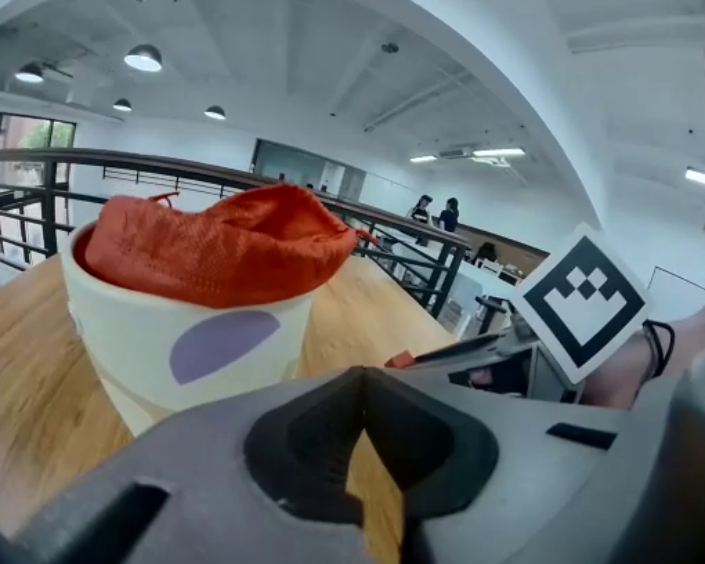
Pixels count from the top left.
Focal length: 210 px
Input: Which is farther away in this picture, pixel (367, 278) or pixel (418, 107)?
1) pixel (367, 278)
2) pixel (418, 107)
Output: 2) pixel (418, 107)
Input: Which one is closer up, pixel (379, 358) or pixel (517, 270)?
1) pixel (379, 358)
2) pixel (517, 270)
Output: 1) pixel (379, 358)
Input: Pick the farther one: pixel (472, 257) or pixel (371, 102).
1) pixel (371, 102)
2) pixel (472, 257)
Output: 2) pixel (472, 257)
